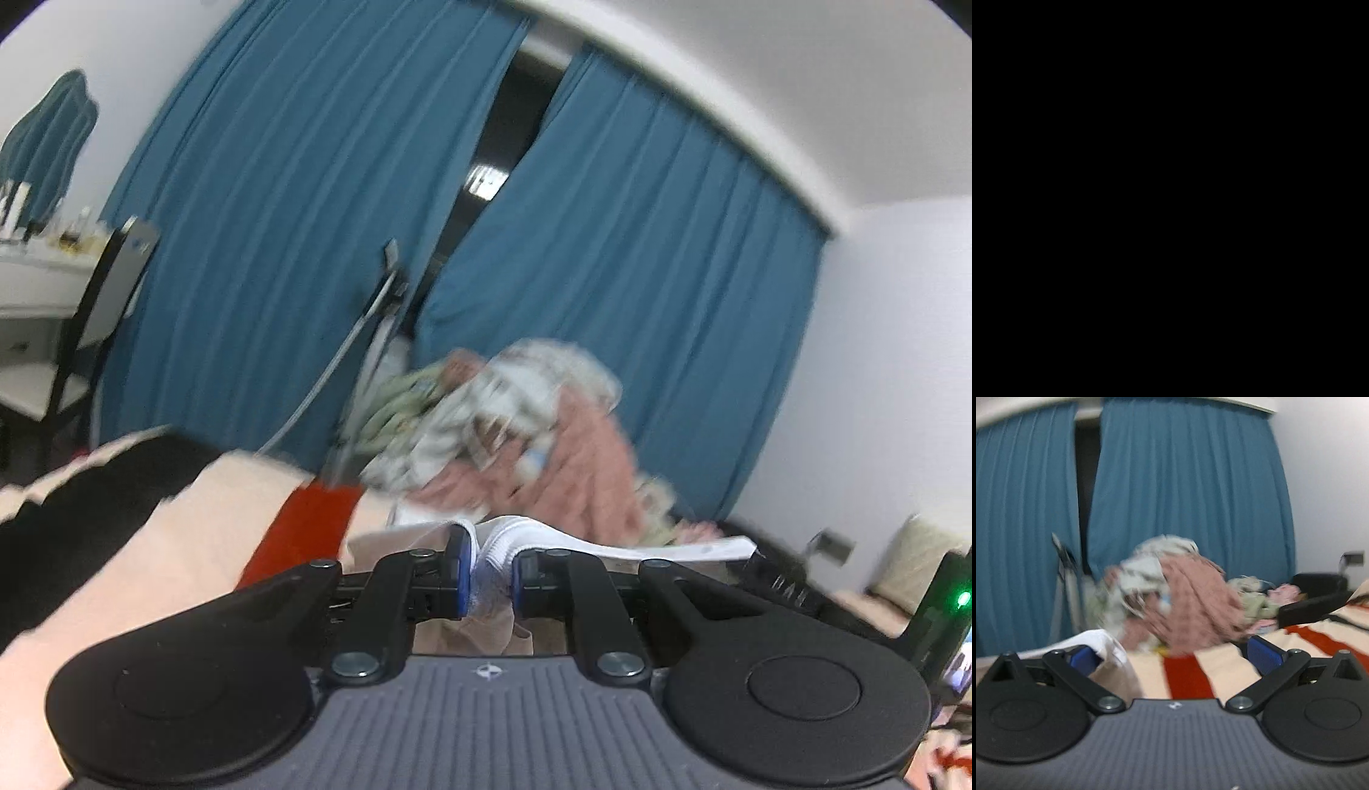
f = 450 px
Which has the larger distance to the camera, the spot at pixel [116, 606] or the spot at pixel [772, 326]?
spot at pixel [772, 326]
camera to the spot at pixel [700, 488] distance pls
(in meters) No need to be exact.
2.1
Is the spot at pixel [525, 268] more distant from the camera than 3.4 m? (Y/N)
N.
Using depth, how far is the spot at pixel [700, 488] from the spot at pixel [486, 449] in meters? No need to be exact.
1.3
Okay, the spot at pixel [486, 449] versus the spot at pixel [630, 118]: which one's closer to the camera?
spot at pixel [486, 449]
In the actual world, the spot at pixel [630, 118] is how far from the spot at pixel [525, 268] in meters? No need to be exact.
0.9
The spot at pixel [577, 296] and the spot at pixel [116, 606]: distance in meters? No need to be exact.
1.8
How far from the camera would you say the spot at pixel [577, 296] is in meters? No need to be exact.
1.8
